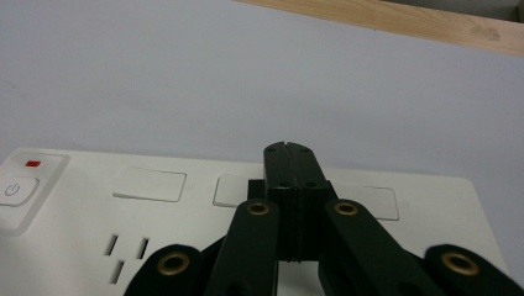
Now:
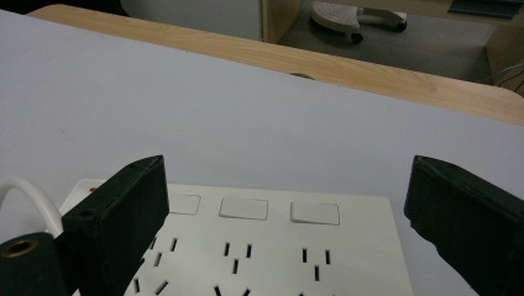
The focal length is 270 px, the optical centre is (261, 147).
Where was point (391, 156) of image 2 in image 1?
[452, 119]
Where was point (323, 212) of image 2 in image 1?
[371, 201]
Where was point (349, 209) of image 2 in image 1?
[410, 195]
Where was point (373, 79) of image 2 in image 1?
[415, 25]
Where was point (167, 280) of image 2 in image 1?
out of view
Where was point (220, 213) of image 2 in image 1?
[214, 201]
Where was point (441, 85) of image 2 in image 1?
[506, 31]
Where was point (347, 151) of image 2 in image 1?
[391, 112]
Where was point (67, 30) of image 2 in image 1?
out of view
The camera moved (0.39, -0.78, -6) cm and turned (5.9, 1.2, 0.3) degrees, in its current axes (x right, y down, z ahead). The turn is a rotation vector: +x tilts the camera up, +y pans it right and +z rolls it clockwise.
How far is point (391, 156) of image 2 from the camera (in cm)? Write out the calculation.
Same point in image 1: (452, 119)
Lens distortion: small
Without the rotation = (452, 119) rotated by (-5.9, -1.2, -0.3) degrees = (443, 146)
Shift in x = 443 − 391 = 52 px
Pixels from centre = 443 − 261 = 182 px
Depth = (focal length × move right − pixels from centre × move ahead) / shift = (270 × 0.39 − 182 × (-6)) / 52 = (105.3 − (-1092)) / 52 = 1197.3 / 52 = 23.0 cm
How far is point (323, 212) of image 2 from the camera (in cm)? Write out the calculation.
Same point in image 1: (371, 201)
Lens distortion: small
Without the rotation = (371, 201) rotated by (-5.9, -1.2, -0.3) degrees = (368, 229)
Shift in x = 368 − 323 = 45 px
Pixels from centre = 368 − 261 = 107 px
Depth = (focal length × move right − pixels from centre × move ahead) / shift = (270 × 0.39 − 107 × (-6)) / 45 = (105.3 − (-642)) / 45 = 747.3 / 45 = 16.6 cm
